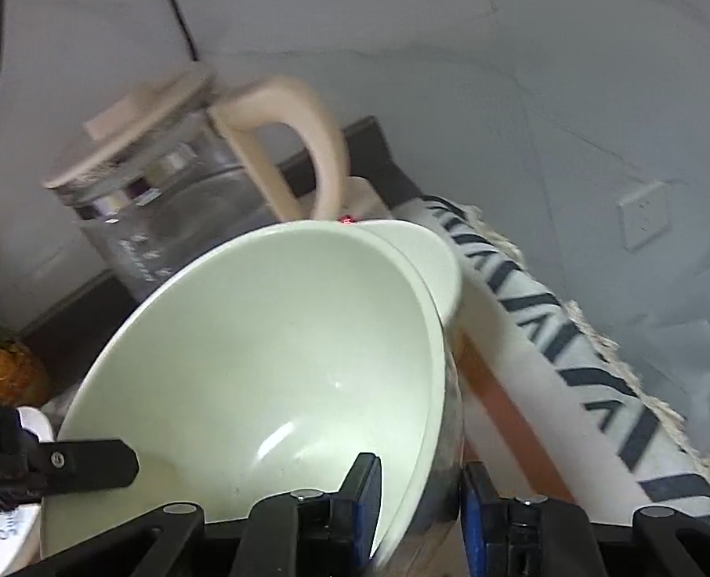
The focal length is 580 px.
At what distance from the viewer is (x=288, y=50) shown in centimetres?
50.8

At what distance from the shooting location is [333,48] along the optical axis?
51.9 centimetres

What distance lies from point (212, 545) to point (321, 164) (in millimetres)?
326

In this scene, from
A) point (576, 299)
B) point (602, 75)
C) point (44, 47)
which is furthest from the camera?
point (576, 299)

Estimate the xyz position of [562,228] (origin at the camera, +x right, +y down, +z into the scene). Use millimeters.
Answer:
(267, -81, 722)

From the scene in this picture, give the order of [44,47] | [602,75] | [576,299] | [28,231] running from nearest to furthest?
[44,47] < [28,231] < [602,75] < [576,299]

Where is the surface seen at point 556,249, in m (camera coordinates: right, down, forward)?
(0.266, -0.054, 0.740)

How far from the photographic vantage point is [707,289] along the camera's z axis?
2.617 ft

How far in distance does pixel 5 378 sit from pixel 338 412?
45.2 cm

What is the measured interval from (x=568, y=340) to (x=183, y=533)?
0.940 ft

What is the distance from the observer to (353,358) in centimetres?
19.1

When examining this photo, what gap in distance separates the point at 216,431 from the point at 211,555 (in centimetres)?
12.3

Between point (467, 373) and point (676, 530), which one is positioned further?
point (467, 373)

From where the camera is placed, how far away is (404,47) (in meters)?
0.537

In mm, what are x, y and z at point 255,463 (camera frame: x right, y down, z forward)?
(-37, 63, 204)

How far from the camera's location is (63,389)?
1.695 feet

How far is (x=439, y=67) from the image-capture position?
55.8cm

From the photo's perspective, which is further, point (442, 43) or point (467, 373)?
point (442, 43)

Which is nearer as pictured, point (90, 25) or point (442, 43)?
point (90, 25)

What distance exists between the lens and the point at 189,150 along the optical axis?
0.352 m

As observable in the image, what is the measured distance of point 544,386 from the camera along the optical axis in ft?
1.003

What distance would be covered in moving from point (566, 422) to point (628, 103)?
0.524 metres

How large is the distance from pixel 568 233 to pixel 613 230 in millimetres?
80
